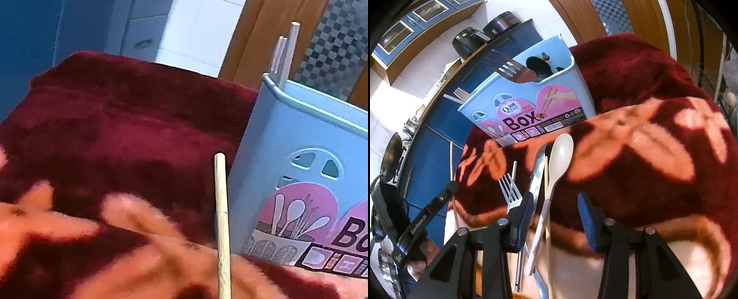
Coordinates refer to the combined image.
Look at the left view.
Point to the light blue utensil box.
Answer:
(335, 192)

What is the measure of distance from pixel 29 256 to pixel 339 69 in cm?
142.1

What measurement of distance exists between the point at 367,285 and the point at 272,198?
0.372 ft

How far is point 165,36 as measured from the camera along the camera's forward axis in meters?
1.49

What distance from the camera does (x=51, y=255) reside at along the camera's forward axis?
0.18 m

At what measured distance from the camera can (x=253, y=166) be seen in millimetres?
202

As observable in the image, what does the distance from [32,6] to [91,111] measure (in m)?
0.45

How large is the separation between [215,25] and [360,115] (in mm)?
1274

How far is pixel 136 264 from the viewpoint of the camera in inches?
7.40

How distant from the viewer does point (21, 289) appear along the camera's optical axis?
0.511 ft

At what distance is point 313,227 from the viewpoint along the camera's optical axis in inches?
8.16

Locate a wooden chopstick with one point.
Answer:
(223, 252)

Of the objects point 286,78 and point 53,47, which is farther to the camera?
point 53,47

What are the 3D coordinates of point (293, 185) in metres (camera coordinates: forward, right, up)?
(0.195, 0.065, -0.020)

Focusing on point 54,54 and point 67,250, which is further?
point 54,54

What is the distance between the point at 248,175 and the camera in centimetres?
20.6

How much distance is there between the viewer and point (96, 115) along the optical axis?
1.063ft

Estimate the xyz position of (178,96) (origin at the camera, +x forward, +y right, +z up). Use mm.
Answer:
(409, -7, 65)

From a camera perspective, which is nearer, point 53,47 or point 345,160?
point 345,160
